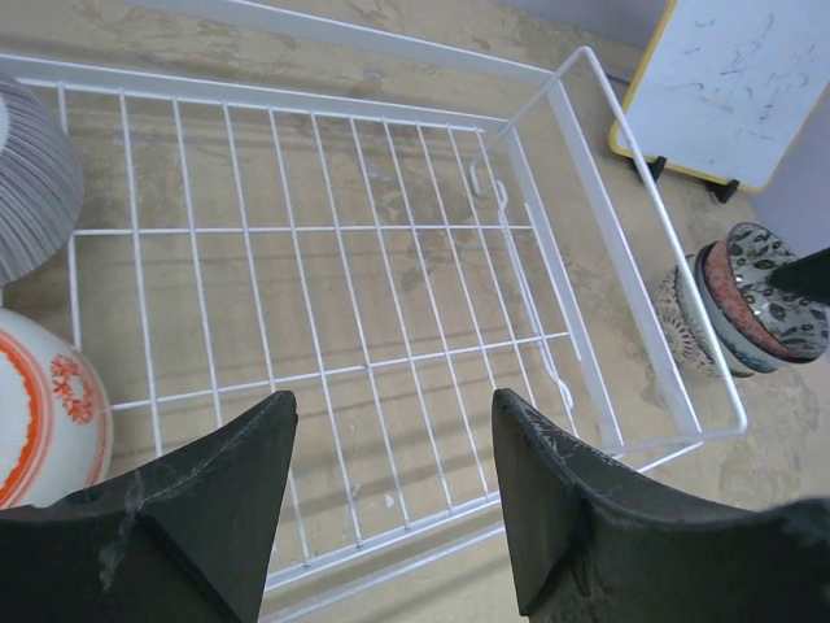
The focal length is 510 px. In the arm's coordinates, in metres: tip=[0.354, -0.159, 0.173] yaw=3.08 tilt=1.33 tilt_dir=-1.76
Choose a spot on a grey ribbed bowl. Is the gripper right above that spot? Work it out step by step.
Grey ribbed bowl: at (42, 175)
Where the gripper would land: (275, 478)
Gap right in the picture ≈ -0.123 m
Gap up in the picture ≈ 0.097 m
Picture right, in the arm's axes = (cos(yaw), sin(yaw)) = (cos(3.08), sin(3.08)) = (-0.998, 0.062)
Picture up, in the arm's axes = (-sin(yaw), cos(yaw)) = (-0.062, -0.998)
Move = gap right * picture right + gap up * picture up = -0.123 * (-0.998, 0.062) + 0.097 * (-0.062, -0.998) = (0.117, -0.104) m
Target = tip + move = (0.354, -0.159) + (0.117, -0.104) = (0.471, -0.263) m
Length of the move = sqrt(0.117^2 + (-0.104)^2) = 0.157 m
Lined up (within 0.02 m)? 0.157 >= 0.02, so no
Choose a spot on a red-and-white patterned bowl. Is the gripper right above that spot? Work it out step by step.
Red-and-white patterned bowl: at (56, 418)
Where the gripper would land: (275, 478)
Gap right in the picture ≈ -0.092 m
Gap up in the picture ≈ 0.001 m
Picture right, in the arm's axes = (cos(yaw), sin(yaw)) = (cos(3.08), sin(3.08)) = (-0.998, 0.062)
Picture up, in the arm's axes = (-sin(yaw), cos(yaw)) = (-0.062, -0.998)
Move = gap right * picture right + gap up * picture up = -0.092 * (-0.998, 0.062) + 0.001 * (-0.062, -0.998) = (0.092, -0.007) m
Target = tip + move = (0.354, -0.159) + (0.092, -0.007) = (0.446, -0.166) m
Length of the move = sqrt(0.092^2 + (-0.007)^2) = 0.092 m
Lined up (within 0.02 m)? 0.092 >= 0.02, so no
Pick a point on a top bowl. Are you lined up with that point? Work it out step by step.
Top bowl: at (785, 323)
Where the gripper would land: (275, 478)
Gap right in the picture ≈ 0.327 m
Gap up in the picture ≈ 0.113 m
Picture right, in the arm's axes = (cos(yaw), sin(yaw)) = (cos(3.08), sin(3.08)) = (-0.998, 0.062)
Picture up, in the arm's axes = (-sin(yaw), cos(yaw)) = (-0.062, -0.998)
Move = gap right * picture right + gap up * picture up = 0.327 * (-0.998, 0.062) + 0.113 * (-0.062, -0.998) = (-0.333, -0.092) m
Target = tip + move = (0.354, -0.159) + (-0.333, -0.092) = (0.021, -0.251) m
Length of the move = sqrt((-0.333)^2 + (-0.092)^2) = 0.345 m
Lined up (within 0.02 m)? 0.345 >= 0.02, so no
